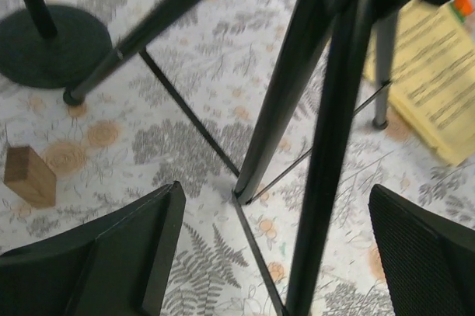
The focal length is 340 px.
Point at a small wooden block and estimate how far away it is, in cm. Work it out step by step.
Pixel: (29, 178)
Edge pixels: (17, 194), (43, 161)
Size in pixels = √((43 - 17)² + (194 - 161)²) = 42 px
Actual size ≈ 3.0 cm
Distance = focal length × actual size / size in pixels = 340 × 3.0 / 42 = 24.3 cm
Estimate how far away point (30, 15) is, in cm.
31.8
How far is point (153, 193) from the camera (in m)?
0.129
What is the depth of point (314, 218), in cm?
13.2
